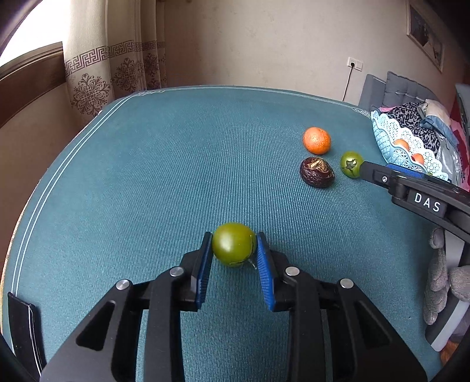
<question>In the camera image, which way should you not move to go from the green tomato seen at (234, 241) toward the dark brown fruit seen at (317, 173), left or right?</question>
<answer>Left</answer>
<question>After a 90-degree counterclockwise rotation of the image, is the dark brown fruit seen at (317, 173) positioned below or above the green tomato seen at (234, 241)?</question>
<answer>Above</answer>
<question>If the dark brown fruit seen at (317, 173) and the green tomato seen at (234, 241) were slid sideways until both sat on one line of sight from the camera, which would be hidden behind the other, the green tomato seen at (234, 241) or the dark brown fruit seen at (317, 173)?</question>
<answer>The dark brown fruit</answer>
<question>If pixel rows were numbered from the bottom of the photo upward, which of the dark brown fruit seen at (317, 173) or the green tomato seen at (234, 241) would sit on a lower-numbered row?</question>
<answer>The green tomato</answer>
